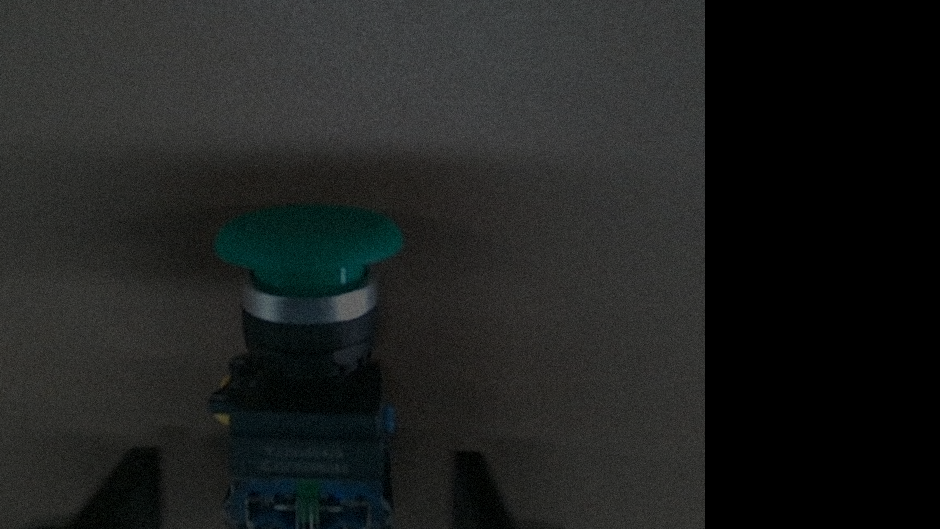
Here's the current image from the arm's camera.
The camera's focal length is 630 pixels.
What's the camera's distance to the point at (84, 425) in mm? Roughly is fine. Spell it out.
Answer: One hundred sixty-four millimetres
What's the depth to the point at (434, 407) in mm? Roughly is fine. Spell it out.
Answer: One hundred sixty millimetres
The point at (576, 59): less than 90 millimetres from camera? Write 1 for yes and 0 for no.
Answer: 0
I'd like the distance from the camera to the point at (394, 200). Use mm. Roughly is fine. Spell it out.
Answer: One hundred forty-eight millimetres
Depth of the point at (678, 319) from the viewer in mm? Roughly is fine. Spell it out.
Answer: One hundred fifty-three millimetres
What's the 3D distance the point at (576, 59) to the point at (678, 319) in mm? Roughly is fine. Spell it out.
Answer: Sixty-seven millimetres
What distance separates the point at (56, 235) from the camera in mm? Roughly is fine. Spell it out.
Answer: One hundred fifty-three millimetres
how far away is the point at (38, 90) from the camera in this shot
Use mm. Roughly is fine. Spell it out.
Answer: One hundred forty-five millimetres
